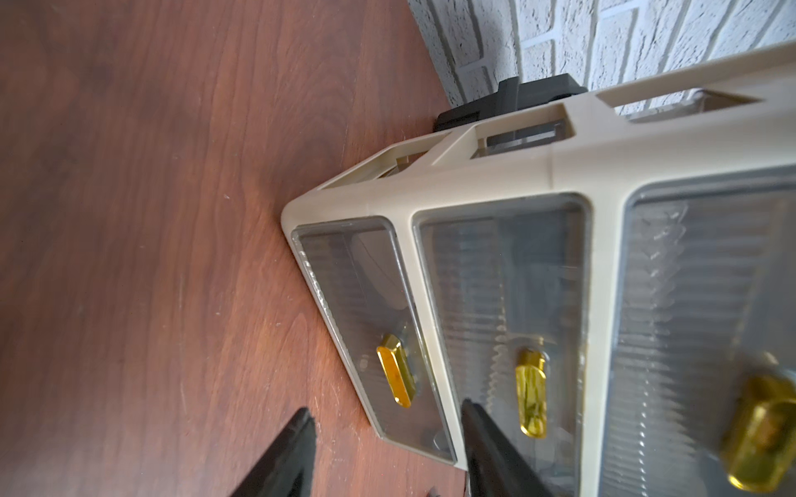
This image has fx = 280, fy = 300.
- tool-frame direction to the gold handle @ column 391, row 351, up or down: down
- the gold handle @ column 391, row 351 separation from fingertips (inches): 2.6
